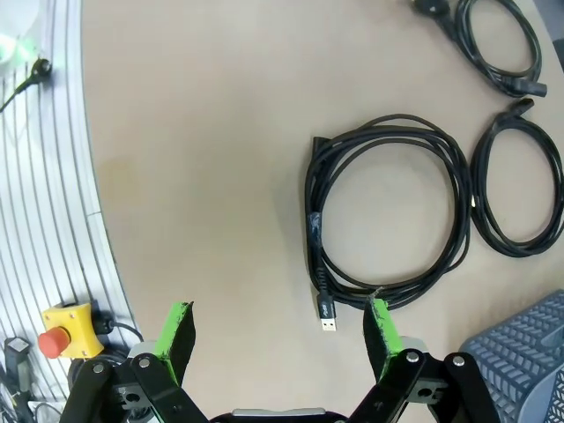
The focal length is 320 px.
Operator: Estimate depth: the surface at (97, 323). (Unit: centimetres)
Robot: about 37.9 centimetres
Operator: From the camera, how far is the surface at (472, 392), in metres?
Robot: about 0.072 metres
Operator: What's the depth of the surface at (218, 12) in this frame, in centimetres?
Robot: about 25.6 centimetres
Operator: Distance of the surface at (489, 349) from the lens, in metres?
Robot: about 0.256 metres
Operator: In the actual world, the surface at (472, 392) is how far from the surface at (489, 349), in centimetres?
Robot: about 25.4 centimetres
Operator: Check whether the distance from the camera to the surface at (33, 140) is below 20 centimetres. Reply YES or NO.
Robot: NO
